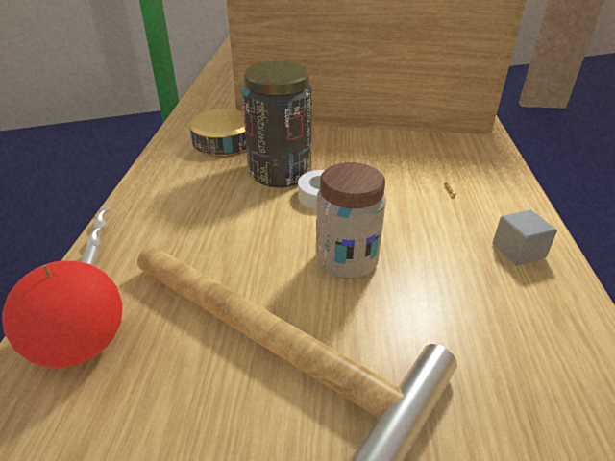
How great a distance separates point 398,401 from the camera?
0.996 ft

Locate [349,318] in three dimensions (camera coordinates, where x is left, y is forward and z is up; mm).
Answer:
(-35, 394, -74)

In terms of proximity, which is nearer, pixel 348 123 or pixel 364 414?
pixel 364 414

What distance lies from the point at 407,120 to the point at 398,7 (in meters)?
0.15

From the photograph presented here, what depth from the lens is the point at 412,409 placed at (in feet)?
0.98

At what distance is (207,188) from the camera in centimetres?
55.6

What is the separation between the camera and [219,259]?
453 millimetres

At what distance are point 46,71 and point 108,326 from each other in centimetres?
253.2

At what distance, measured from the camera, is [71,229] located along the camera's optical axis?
1793 millimetres

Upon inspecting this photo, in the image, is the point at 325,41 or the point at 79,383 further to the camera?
the point at 325,41

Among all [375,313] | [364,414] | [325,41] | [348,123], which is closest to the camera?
[364,414]

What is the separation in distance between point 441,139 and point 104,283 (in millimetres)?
496

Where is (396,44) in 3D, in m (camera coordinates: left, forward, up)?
(-0.117, 0.617, 0.246)

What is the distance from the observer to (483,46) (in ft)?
1.99

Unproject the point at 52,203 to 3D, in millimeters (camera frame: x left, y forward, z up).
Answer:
(1056, 1934, 113)

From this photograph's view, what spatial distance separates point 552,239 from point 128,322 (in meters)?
0.39

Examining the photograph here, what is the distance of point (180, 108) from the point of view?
2.455 feet

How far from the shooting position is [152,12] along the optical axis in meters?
1.76

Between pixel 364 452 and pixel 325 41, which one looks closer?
pixel 364 452

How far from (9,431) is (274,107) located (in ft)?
1.18

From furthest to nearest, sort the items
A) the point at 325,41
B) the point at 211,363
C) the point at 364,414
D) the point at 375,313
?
1. the point at 325,41
2. the point at 375,313
3. the point at 211,363
4. the point at 364,414

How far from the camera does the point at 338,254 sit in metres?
0.41

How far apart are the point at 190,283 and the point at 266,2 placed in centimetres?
40.2
